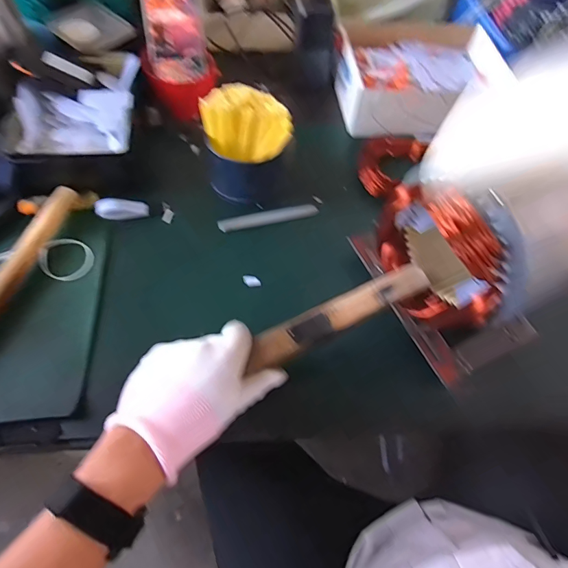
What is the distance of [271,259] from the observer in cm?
49.8

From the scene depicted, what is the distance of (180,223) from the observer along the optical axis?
51.5 centimetres

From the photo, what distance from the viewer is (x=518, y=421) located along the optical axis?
444mm

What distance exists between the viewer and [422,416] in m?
0.480

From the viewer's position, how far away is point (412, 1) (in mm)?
721

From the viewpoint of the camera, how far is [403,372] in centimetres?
48.9

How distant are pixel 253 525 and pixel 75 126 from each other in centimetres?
57.3

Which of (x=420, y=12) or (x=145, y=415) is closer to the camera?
(x=145, y=415)

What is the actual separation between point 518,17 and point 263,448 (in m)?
0.788

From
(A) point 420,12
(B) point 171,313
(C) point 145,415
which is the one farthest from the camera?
(A) point 420,12

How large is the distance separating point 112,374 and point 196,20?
524 mm

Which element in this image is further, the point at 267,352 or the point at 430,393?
the point at 430,393

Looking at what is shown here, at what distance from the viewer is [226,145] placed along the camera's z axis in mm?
499

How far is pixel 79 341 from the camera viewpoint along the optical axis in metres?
0.428

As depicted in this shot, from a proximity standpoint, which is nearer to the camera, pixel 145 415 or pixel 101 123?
pixel 145 415

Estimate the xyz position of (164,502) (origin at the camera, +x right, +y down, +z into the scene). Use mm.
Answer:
(-304, 558, 1017)

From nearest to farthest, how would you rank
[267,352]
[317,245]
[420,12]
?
[267,352]
[317,245]
[420,12]

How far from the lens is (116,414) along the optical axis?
12.52 inches

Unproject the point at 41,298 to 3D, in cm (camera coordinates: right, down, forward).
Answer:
(-27.1, 1.6, 44.4)

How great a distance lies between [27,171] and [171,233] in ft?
0.612

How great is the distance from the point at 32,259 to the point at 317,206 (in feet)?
1.182

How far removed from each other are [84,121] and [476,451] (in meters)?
0.646

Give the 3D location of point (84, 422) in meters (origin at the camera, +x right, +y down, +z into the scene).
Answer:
(-0.197, 0.137, 0.394)
